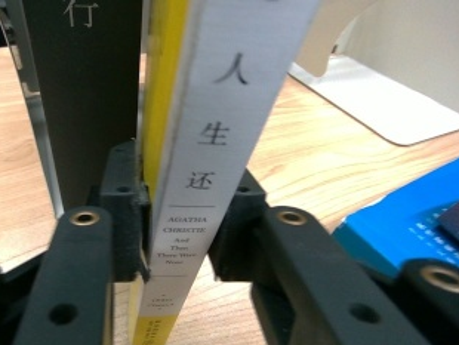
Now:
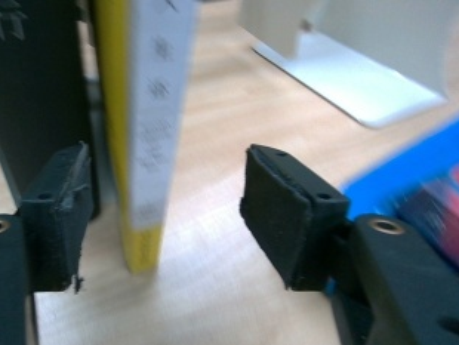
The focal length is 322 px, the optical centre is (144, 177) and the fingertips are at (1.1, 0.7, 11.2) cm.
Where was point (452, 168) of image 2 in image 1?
out of view
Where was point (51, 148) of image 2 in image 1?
[101, 145]
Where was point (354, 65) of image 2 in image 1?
[380, 87]
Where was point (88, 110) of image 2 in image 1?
[137, 110]
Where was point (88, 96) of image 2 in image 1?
[138, 98]
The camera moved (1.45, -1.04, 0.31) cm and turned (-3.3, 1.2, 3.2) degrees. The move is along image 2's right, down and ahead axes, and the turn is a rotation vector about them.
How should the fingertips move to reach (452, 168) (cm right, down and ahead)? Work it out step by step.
In image 1: out of view, so can't triangulate
Depth by eye: about 13.2 cm
Right of the camera = (x - centre x) * depth / focal length = (452 - 144) * 13.2 / 322 = 12.6 cm
Down from the camera = (y - centre y) * depth / focal length = (168 - 177) * 13.2 / 322 = -0.4 cm
Offset = (right, down, depth) - fingertips = (12.6, -0.4, 13.2) - (1.1, 0.7, 11.2) = (11.5, -1.1, 2.0) cm
Between the fingers? no
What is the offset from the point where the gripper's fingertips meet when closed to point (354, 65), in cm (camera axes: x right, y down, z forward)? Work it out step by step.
In image 1: (380, 87)
Lens distortion: small
Corrected for the turn = (380, 87) rotated by (3.3, -1.2, -3.2) degrees = (368, 55)
Shift in x = 368 - 354 = 14 px
Pixels from centre = 368 - 144 = 224 px
Depth = (focal length * move right - pixels from centre * move ahead) / shift = (322 * 1.45 - 224 * 0.31) / 14 = (466.9 - 69.44) / 14 = 397.46 / 14 = 28.4 cm
Right of the camera: about 18.7 cm
Down from the camera: about -9.9 cm
Offset = (right, down, depth) - fingertips = (18.7, -9.9, 28.4) - (1.1, 0.7, 11.2) = (17.6, -10.6, 17.2) cm
Between the fingers? no
